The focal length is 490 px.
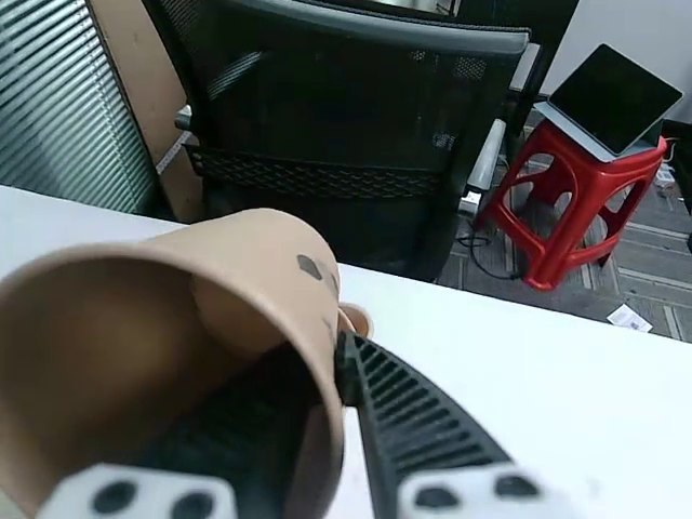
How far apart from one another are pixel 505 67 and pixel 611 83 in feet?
2.559

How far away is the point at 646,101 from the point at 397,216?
0.699 meters

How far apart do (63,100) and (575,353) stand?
101.1cm

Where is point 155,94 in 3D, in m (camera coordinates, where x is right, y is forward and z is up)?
(-0.450, 1.099, 0.371)

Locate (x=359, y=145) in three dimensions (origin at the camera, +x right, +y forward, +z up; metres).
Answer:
(0.005, 0.666, 0.157)

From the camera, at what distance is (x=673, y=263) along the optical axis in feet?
4.834

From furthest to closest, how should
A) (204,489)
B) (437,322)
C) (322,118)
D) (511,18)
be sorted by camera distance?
(511,18) → (322,118) → (437,322) → (204,489)

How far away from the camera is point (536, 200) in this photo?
1503 millimetres

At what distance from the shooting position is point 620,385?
43.4 cm

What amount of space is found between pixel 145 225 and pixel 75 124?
0.671 metres

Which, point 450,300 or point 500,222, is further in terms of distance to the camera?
point 500,222

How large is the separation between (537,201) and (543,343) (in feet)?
3.769

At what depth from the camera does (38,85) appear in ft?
2.946

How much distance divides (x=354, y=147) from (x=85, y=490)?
628mm

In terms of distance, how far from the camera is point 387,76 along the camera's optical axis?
1.730 feet

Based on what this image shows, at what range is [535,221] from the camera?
4.763 ft

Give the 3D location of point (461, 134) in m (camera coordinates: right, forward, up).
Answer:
(0.128, 0.591, 0.152)

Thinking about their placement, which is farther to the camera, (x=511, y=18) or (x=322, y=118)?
(x=511, y=18)

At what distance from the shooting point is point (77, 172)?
1.053m

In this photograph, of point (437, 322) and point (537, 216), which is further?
point (537, 216)

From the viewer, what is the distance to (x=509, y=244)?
144.0 cm

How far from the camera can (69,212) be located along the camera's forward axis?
49.6 centimetres

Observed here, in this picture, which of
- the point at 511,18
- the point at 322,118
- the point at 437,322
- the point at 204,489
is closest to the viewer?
the point at 204,489
